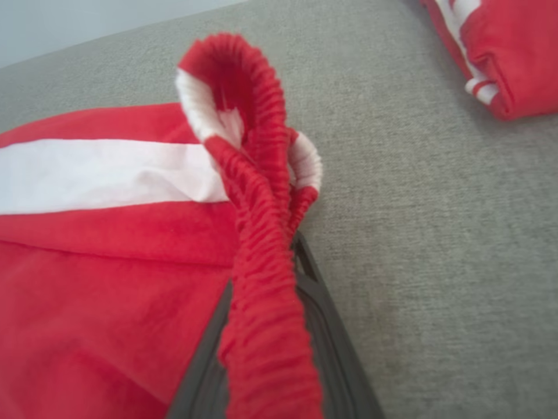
distance camera to the spot at pixel column 430, row 47: 5 inches
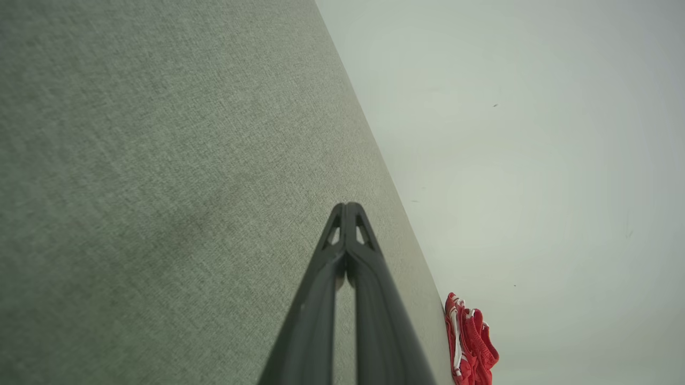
distance camera to the spot at pixel column 117, row 128: 4 inches
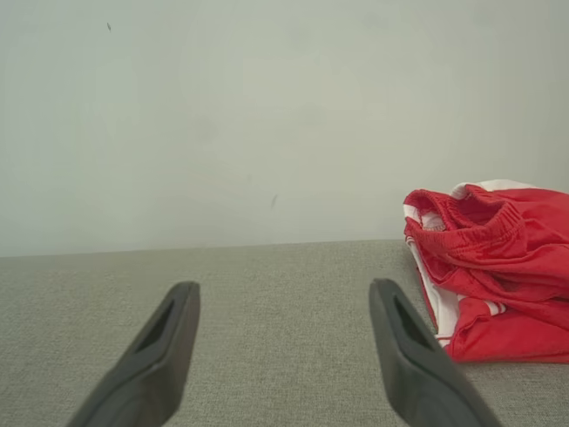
distance camera to the spot at pixel column 478, row 28: 19 inches
